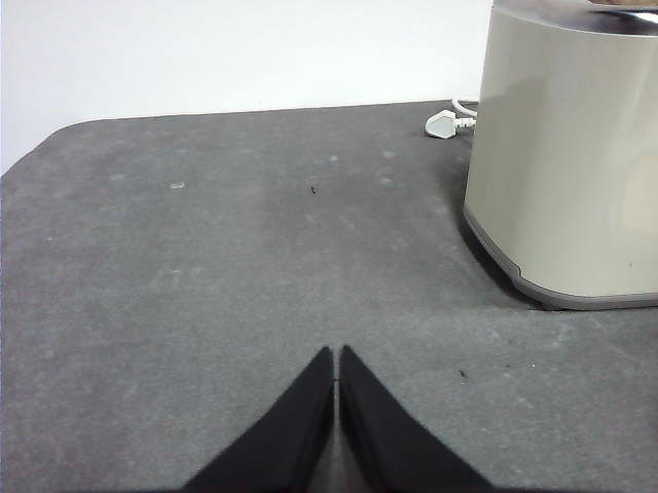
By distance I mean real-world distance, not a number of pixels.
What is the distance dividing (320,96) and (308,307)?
18.73 inches

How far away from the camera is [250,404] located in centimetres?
25.7

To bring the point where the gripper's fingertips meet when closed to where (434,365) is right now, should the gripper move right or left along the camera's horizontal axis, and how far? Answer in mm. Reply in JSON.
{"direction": "right", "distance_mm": 57}

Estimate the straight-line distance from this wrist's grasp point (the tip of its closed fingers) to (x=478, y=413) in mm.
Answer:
156

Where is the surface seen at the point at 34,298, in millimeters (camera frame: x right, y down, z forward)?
(-219, 37, 341)

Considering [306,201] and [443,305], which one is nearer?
[443,305]

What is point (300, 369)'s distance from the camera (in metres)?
0.28

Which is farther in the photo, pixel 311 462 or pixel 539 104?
pixel 539 104

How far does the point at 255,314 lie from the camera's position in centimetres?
31.9

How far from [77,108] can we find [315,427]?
0.73 meters

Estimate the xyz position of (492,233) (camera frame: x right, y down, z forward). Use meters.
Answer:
(0.110, -0.009, 0.329)

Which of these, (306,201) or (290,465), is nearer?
(290,465)

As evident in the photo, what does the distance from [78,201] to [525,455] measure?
449 millimetres

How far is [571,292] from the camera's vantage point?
289 millimetres

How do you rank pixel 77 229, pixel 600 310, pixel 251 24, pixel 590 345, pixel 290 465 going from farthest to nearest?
pixel 251 24 → pixel 77 229 → pixel 600 310 → pixel 590 345 → pixel 290 465

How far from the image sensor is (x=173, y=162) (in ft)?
1.80

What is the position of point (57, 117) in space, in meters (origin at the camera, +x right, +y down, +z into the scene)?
(-0.406, -0.188, 0.681)

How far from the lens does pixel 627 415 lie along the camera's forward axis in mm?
244

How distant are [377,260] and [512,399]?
0.15 meters

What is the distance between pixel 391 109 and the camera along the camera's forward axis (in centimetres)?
70.2

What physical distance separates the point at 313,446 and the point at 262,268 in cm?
28.1

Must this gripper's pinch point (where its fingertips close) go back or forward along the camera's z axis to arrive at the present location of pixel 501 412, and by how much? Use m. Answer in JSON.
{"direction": "forward", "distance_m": 0.125}

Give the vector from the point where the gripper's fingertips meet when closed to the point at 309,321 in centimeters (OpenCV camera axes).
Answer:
(-1.9, 2.1, 18.8)

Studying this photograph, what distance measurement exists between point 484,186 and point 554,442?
6.88 inches

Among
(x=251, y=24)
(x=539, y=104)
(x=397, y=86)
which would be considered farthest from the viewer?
(x=397, y=86)

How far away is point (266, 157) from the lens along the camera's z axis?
21.83 inches

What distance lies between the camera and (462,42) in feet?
2.28
